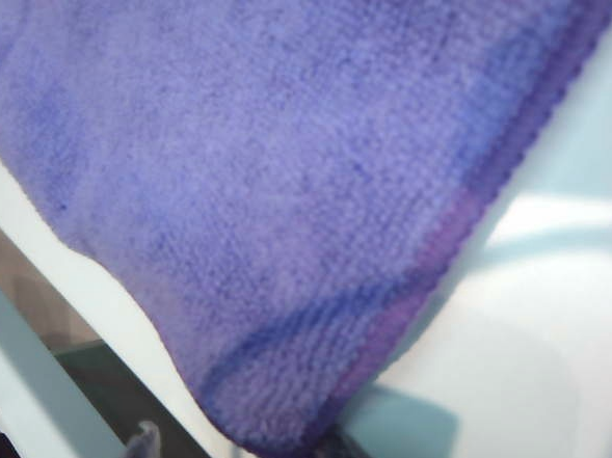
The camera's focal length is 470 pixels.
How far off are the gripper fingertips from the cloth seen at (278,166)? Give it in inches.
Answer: Roughly 2.2 inches.
